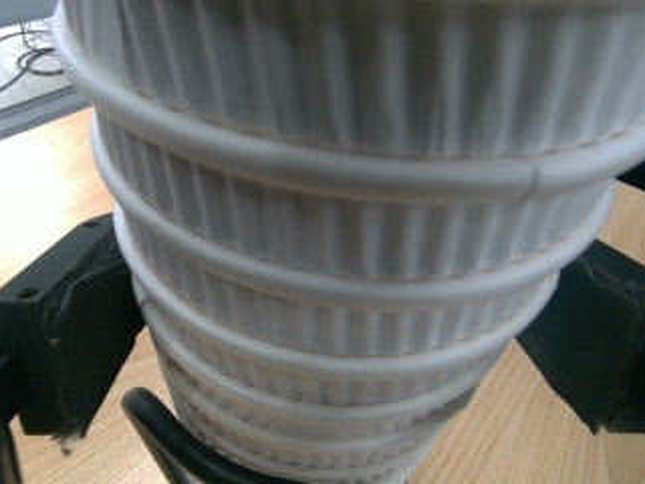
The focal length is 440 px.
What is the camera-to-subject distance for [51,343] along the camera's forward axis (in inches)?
2.54

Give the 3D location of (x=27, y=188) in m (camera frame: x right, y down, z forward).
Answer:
(-0.232, -0.042, 0.328)

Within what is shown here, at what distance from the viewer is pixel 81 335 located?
0.07 metres

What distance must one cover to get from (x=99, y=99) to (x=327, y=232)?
0.02m

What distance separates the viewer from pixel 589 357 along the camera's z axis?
7.7 cm

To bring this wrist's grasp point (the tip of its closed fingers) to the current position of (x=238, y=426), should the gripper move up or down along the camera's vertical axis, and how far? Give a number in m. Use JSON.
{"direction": "down", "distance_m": 0.033}

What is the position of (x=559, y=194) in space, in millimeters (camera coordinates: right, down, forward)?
(20, -4, 38)

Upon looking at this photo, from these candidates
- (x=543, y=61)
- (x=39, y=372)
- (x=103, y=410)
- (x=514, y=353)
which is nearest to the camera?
(x=543, y=61)

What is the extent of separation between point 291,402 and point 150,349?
0.21m

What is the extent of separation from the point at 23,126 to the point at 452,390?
5.758 feet

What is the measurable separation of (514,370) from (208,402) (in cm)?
24.0

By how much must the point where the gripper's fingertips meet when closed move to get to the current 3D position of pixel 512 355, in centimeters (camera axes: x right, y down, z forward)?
(11.6, 7.3, 16.2)

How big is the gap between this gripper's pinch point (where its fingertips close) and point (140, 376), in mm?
177

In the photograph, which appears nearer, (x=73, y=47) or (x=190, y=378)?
(x=73, y=47)

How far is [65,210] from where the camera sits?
31.5 cm

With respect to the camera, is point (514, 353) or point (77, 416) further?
point (514, 353)

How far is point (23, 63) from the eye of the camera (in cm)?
170.2

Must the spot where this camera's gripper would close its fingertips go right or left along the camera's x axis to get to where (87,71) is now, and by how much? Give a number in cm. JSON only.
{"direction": "left", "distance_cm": 1.8}

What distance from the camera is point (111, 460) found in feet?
0.66

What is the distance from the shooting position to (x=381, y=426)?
0.07m

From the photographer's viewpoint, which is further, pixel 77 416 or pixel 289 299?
pixel 77 416

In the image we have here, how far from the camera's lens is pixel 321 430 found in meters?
0.06

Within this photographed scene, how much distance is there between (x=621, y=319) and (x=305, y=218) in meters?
0.06

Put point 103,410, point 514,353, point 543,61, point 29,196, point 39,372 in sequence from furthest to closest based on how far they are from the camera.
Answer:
1. point 29,196
2. point 514,353
3. point 103,410
4. point 39,372
5. point 543,61

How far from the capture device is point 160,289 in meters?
0.05

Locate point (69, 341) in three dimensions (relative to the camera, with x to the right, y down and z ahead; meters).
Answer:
(-0.040, 0.016, 0.067)
